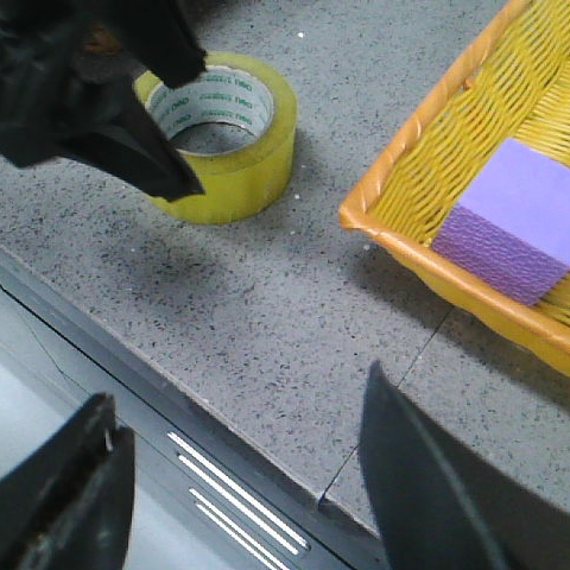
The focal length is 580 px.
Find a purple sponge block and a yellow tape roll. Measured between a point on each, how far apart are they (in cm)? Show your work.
Purple sponge block: at (518, 228), depth ≈ 28.1 cm
Yellow tape roll: at (239, 92), depth ≈ 39.9 cm
Gap across the image ≈ 16.6 cm
Depth gap = 39.9 - 28.1 = 11.8 cm
Total distance = sqrt(gap across the image^2 + depth gap^2) = sqrt(16.6^2 + 11.8^2) = 20.4 cm
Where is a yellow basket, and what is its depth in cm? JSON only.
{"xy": [524, 83], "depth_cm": 40.2}
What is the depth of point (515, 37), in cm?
39.2
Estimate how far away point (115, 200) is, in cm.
39.2
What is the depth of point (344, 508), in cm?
28.6
